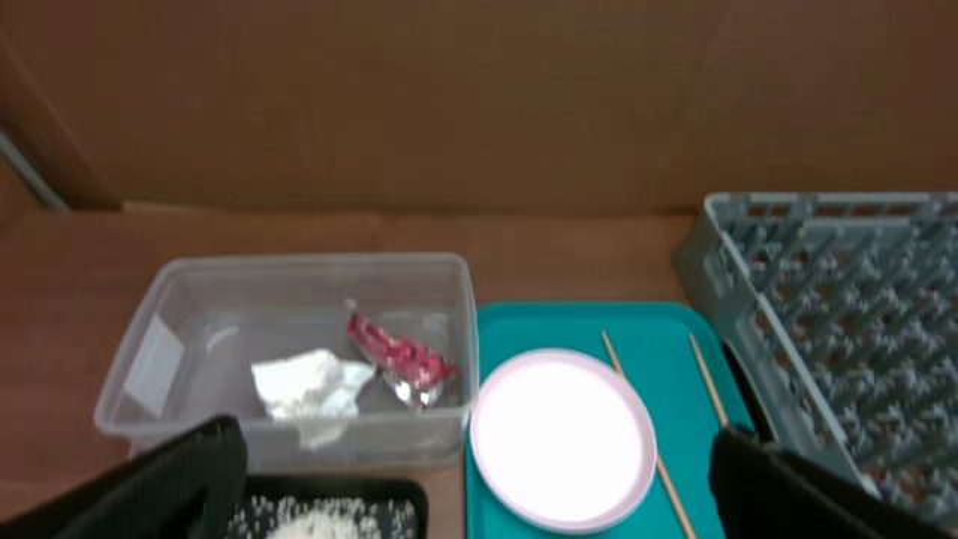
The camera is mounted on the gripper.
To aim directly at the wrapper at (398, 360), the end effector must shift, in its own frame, down.
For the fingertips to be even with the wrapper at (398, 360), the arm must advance 13.8 inches.
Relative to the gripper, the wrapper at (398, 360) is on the left.
